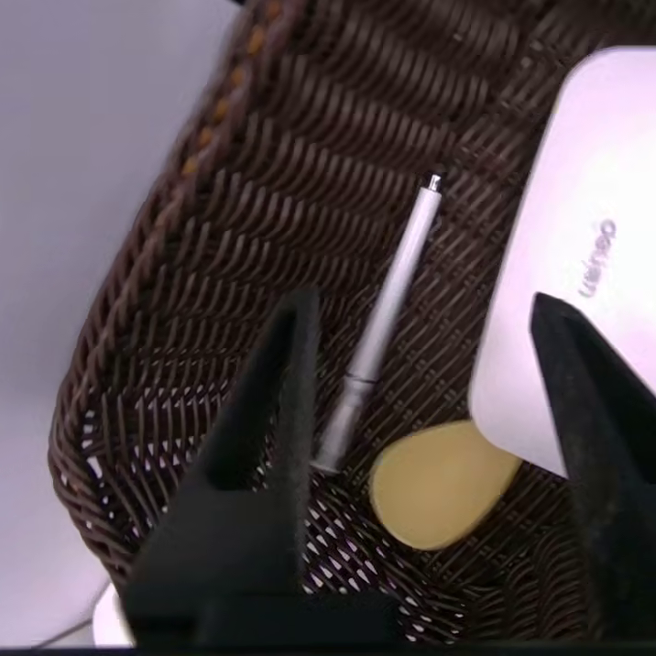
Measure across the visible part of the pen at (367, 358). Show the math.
Physical size ≈ 13.9 cm
Edge pixels: (323, 472), (439, 177)
Apparent size = √((439 − 323)² + (472 − 177)²) = 317 px
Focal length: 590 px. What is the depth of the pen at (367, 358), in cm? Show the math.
Distance from the camera = focal length × physical size / apparent size = 590 × 13.9 / 317 = 25.9 cm
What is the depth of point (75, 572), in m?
0.348
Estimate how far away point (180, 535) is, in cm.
8.3
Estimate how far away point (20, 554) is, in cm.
29.5
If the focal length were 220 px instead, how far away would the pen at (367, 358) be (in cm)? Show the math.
Distance from the camera = focal length × physical size / apparent size = 220 × 13.9 / 317 = 9.6 cm
